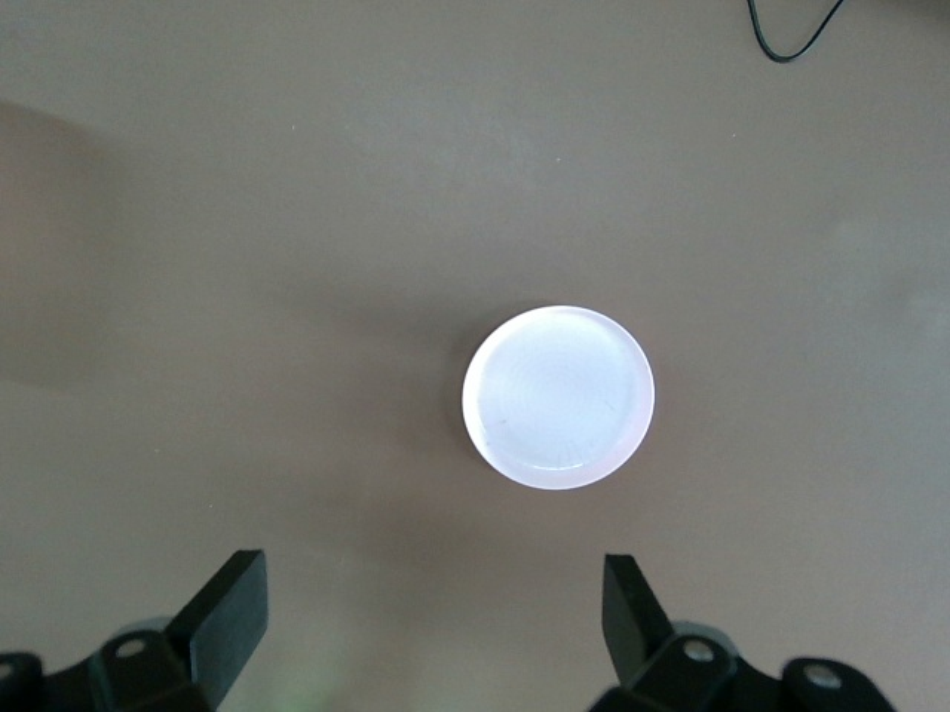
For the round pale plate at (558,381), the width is 18.3 cm.
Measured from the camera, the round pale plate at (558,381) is 56.3 cm away.
